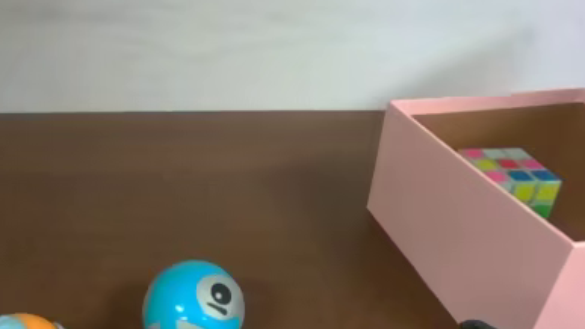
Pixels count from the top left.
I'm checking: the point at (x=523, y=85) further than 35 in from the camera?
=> No.
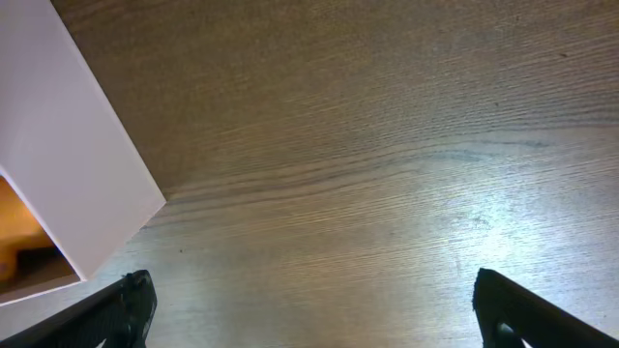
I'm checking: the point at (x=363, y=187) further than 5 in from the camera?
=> Yes.
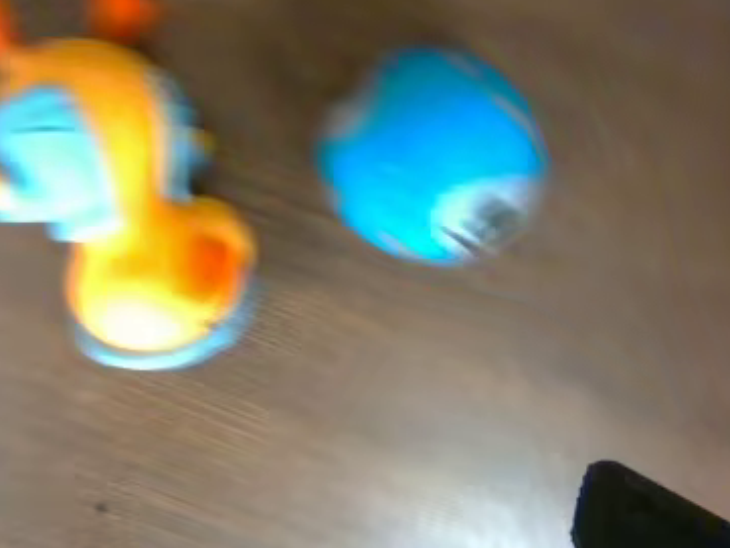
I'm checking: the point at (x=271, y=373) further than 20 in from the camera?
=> No.
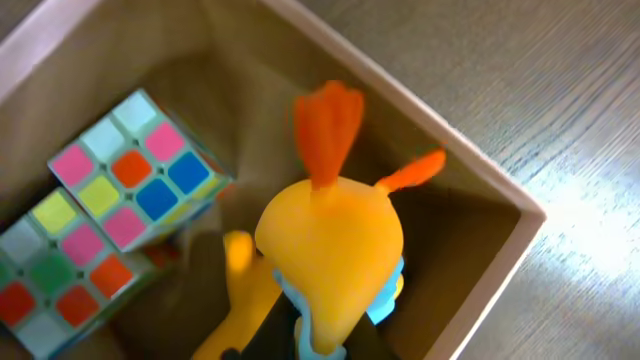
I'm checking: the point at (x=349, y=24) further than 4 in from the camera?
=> Yes.
